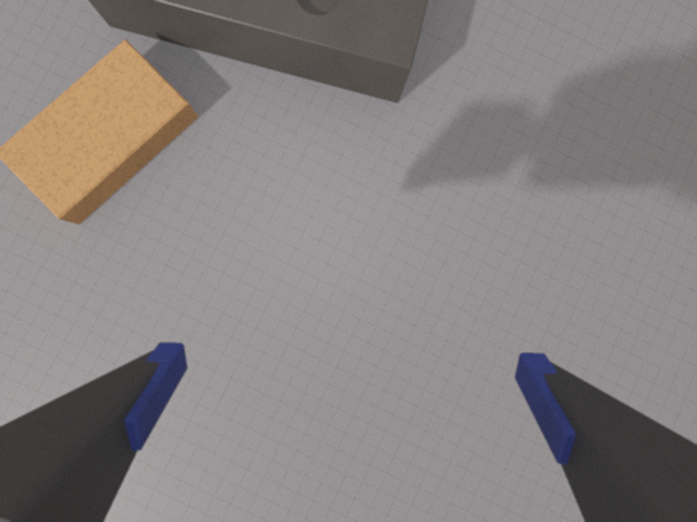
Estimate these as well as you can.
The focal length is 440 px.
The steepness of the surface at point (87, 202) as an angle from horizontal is 89 deg.
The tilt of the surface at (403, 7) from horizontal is 0 deg.
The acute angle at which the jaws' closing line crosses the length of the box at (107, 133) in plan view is 46 deg.
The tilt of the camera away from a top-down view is 5 deg.
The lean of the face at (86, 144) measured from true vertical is 90 deg.
